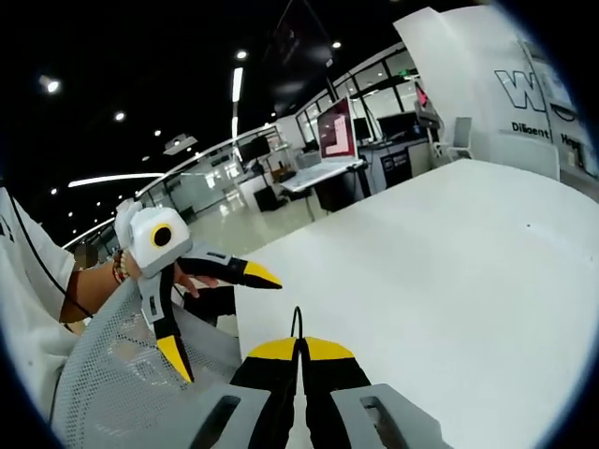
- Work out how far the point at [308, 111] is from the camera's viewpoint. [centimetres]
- Approximately 457.7 centimetres.
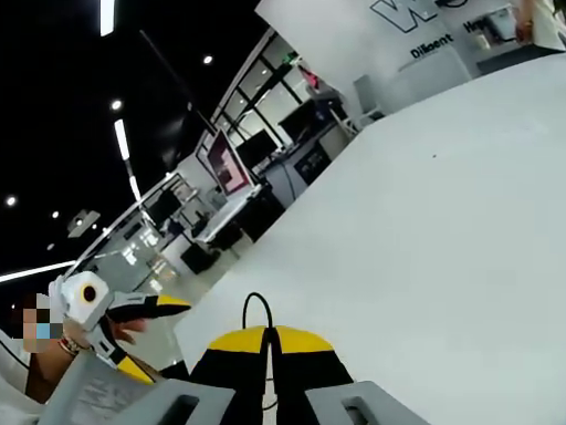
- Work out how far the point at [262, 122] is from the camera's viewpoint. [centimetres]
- Approximately 412.0 centimetres.
